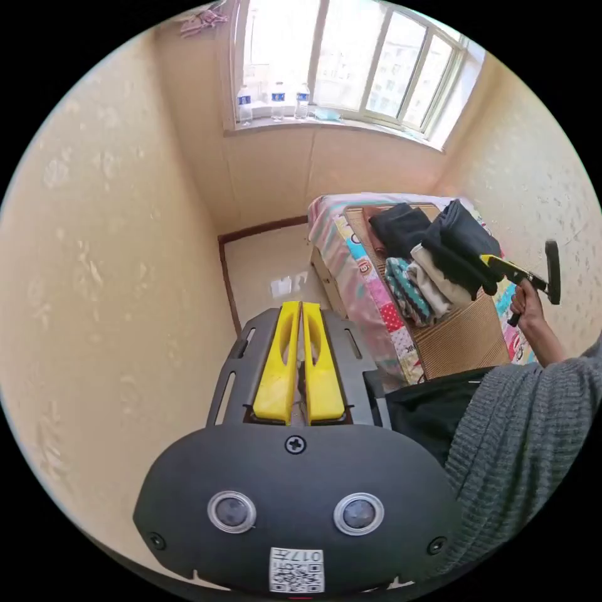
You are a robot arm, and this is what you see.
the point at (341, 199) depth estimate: 46.1 cm
